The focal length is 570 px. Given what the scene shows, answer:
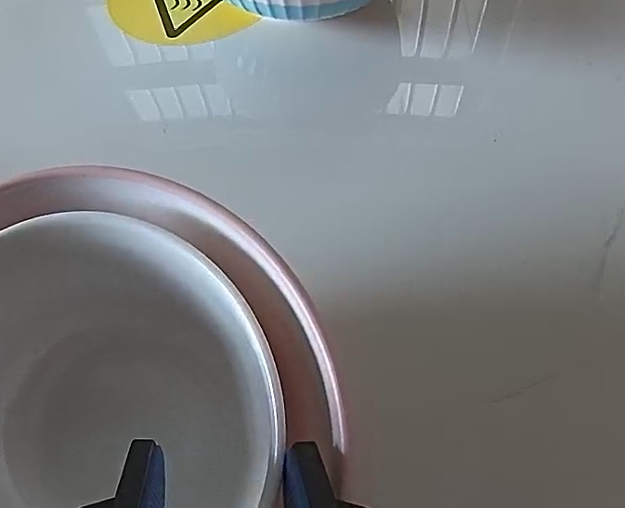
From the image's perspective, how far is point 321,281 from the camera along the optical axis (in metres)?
0.216

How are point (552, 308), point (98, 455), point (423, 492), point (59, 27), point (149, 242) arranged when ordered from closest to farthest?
point (149, 242), point (98, 455), point (423, 492), point (552, 308), point (59, 27)

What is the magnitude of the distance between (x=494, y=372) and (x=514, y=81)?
0.138 m

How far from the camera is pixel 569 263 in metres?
0.218

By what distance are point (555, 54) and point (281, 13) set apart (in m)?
0.138

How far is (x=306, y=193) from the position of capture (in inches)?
9.06

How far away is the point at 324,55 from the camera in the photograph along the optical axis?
25.9 centimetres

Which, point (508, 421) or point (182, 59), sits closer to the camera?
point (508, 421)

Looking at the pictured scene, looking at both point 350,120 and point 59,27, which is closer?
point 350,120

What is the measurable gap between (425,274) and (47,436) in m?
0.147

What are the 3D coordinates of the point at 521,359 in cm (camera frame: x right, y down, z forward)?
(8.0, 3.8, 20.4)

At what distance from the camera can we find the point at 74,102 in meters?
0.253

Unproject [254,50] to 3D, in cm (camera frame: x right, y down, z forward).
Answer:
(-2.5, -9.8, 26.1)

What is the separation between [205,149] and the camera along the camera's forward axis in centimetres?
24.0

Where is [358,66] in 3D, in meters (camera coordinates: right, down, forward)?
(0.023, -0.087, 0.255)

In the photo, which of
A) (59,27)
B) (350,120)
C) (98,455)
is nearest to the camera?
(98,455)

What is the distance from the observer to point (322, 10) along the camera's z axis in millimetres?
237

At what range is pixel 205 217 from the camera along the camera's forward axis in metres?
0.137

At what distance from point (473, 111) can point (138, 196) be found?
0.539ft

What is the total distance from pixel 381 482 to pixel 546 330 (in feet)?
0.282

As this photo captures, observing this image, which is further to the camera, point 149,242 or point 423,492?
point 423,492

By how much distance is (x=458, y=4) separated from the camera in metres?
0.272

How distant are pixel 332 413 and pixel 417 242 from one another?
115mm
